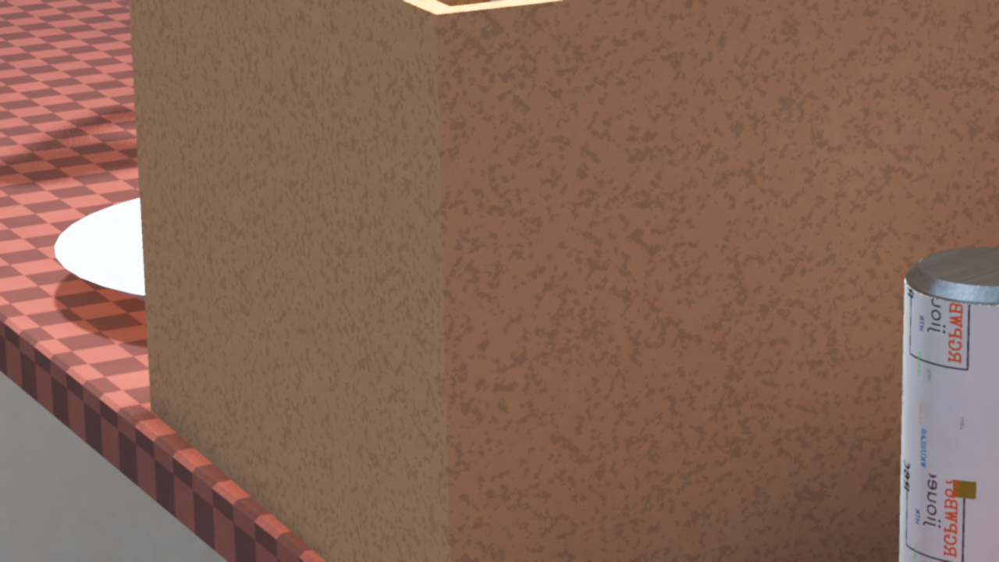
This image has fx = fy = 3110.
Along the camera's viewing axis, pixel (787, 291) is 1046 mm out.
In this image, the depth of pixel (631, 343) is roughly 1024 mm.
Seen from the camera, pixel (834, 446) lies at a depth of 1070 mm.
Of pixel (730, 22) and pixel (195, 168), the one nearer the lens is pixel (730, 22).
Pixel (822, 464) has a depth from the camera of 1070 mm.
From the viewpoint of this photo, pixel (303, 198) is 1091 mm away.
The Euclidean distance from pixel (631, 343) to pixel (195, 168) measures 241 mm.
